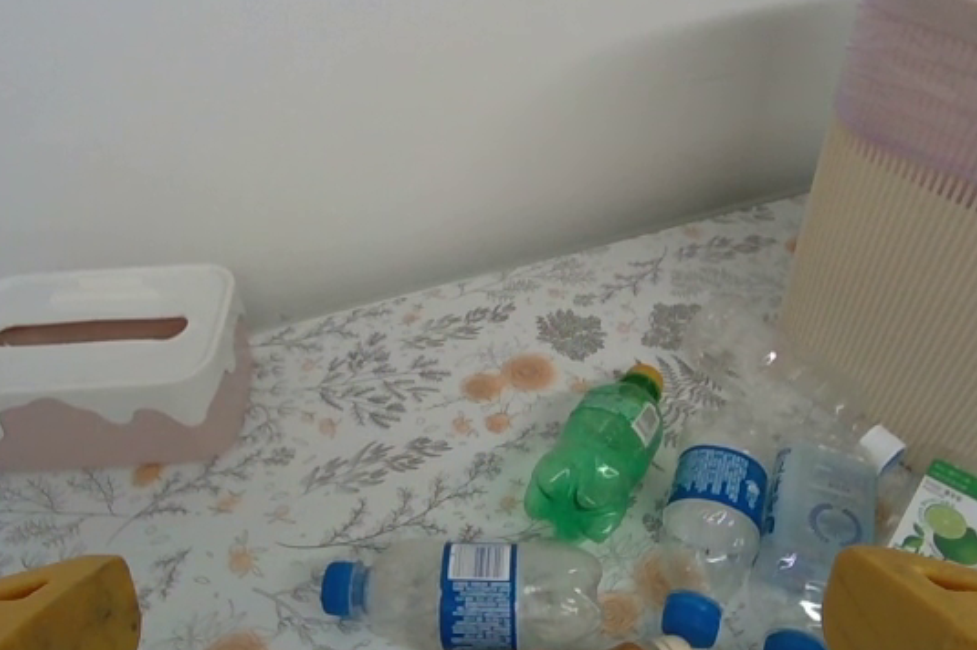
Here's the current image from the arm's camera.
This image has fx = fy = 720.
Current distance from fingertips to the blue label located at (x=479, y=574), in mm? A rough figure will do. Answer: 313 mm, roughly.
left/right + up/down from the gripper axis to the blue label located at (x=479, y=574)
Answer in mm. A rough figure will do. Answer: You'd move 3 mm to the right and 219 mm down.
